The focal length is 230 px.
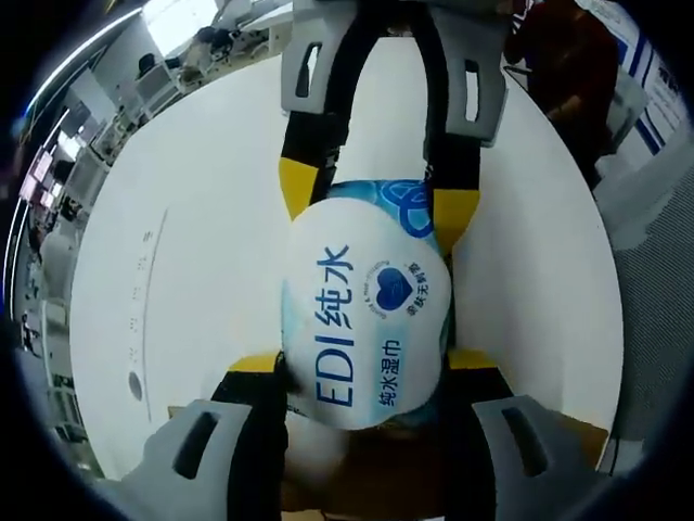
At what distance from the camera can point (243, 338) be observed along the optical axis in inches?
6.52

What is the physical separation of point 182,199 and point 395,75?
13.90 inches

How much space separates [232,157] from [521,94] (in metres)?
0.45

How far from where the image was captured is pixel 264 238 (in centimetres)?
19.6

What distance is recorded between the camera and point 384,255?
0.09m

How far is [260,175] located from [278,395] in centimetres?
21.7

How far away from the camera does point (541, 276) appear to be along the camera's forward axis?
0.15m

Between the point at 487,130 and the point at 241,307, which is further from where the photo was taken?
the point at 241,307

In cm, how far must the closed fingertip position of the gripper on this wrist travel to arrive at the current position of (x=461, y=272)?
9.8

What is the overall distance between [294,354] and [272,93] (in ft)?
1.25

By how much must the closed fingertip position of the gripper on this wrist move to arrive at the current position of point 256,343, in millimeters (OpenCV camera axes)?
(-78, 23, 39)

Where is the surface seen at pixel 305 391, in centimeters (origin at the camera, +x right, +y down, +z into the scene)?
(-2.4, 6.4, 9.0)

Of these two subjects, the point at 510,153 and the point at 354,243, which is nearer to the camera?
the point at 354,243

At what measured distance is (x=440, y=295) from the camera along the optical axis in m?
0.09

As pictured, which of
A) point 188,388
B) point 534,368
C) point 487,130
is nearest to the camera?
point 487,130

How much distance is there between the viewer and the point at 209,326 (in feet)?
0.56

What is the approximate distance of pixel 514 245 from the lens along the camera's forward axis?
16.4 centimetres

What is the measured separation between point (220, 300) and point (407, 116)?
10.86 inches

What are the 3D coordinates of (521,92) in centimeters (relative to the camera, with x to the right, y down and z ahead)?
(27.9, -27.1, 24.2)

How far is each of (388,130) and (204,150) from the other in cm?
27.0

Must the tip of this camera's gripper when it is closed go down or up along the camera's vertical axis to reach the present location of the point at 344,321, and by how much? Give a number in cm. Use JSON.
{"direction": "up", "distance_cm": 2.3}

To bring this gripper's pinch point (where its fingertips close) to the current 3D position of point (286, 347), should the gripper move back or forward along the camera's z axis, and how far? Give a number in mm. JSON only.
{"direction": "back", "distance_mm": 26}

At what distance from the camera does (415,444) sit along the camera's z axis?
0.12 metres

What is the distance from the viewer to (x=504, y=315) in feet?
0.48

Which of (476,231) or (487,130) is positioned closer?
(487,130)

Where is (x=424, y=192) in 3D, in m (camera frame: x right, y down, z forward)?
(0.031, -0.027, 0.100)

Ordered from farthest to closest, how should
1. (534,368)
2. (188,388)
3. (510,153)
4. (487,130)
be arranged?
1. (510,153)
2. (188,388)
3. (534,368)
4. (487,130)
